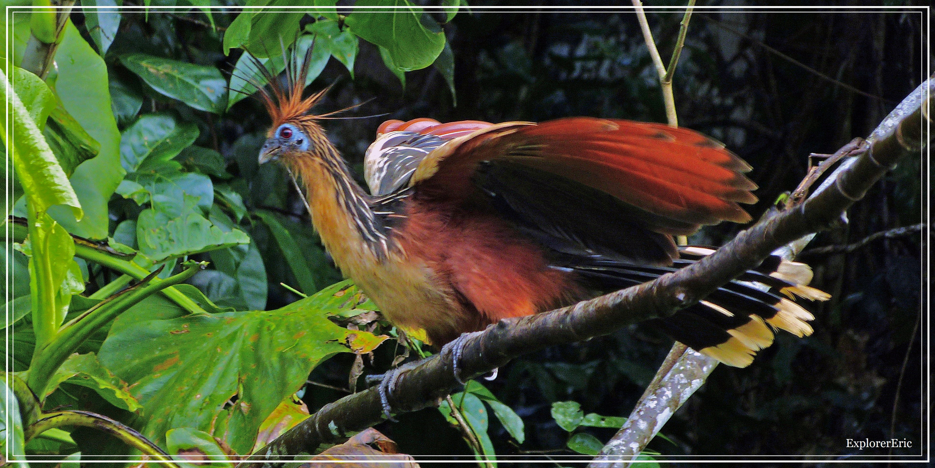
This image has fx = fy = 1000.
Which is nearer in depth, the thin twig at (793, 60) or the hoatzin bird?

The hoatzin bird

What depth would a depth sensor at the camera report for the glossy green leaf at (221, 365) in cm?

108.4 centimeters

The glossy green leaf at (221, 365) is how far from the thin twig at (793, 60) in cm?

79.5 centimeters

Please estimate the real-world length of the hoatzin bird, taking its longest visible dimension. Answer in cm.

57.0 centimeters

